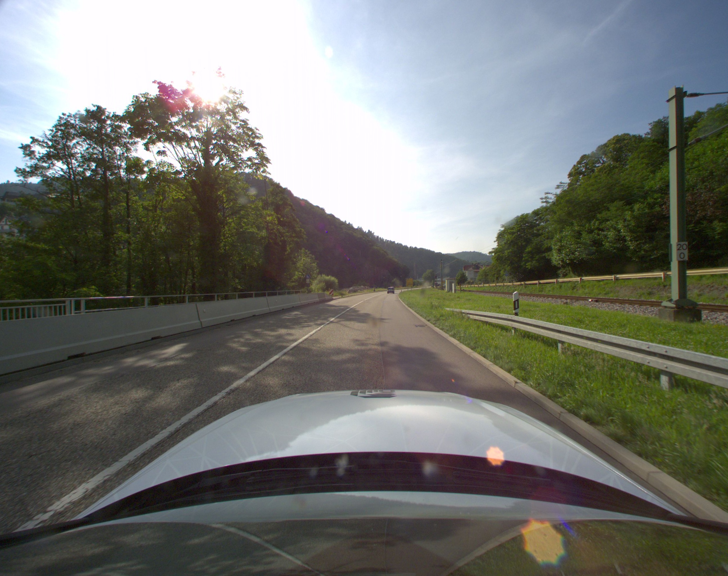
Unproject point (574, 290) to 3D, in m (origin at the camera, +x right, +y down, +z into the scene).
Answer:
(19.11, 0.40, 25.30)

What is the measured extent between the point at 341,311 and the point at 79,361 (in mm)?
12607

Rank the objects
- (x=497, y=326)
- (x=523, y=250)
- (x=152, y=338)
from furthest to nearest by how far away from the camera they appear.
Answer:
(x=523, y=250) > (x=497, y=326) > (x=152, y=338)

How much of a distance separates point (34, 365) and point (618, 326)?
1381cm

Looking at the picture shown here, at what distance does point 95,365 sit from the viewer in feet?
18.5

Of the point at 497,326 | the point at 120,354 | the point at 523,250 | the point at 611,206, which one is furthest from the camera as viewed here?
the point at 523,250

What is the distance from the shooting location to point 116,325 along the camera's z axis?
22.0 ft

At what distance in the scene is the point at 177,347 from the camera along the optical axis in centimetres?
730

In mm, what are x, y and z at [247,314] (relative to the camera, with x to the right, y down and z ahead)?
(-5843, 1340, 13104)

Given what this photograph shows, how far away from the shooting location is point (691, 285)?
15.5m

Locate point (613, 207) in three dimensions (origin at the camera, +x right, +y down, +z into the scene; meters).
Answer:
(23.94, -7.59, 26.64)

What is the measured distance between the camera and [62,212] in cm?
1587

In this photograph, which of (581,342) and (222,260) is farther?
(222,260)

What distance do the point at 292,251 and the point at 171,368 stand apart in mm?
26610

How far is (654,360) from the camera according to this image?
3526 millimetres

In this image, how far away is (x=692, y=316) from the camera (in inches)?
352

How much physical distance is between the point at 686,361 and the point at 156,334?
10.9 meters

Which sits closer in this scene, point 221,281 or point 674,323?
point 674,323

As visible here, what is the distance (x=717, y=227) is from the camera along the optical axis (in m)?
19.9

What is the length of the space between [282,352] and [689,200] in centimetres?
3348

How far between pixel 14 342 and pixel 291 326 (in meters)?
7.07

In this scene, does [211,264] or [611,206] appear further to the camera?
[611,206]

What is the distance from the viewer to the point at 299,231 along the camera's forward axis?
1201 inches
